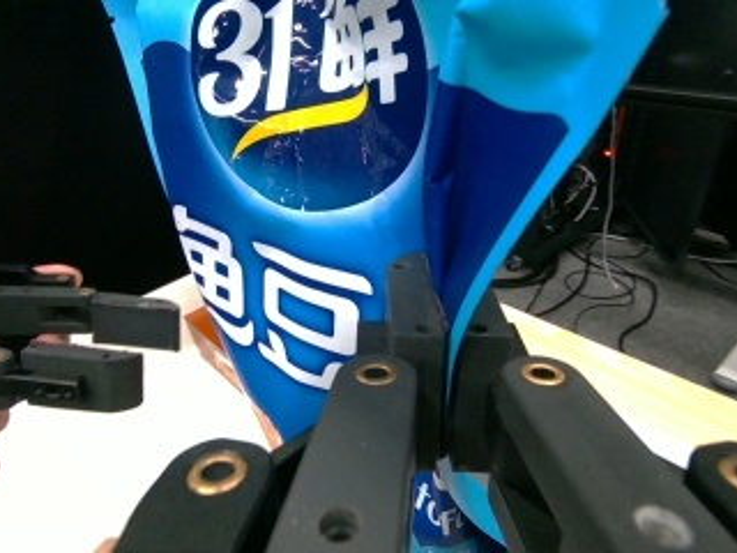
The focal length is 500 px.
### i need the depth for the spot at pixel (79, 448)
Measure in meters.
0.445

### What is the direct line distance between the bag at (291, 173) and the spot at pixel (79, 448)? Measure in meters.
0.427

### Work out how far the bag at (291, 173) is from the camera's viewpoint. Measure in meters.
0.133

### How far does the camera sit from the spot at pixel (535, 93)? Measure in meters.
0.067

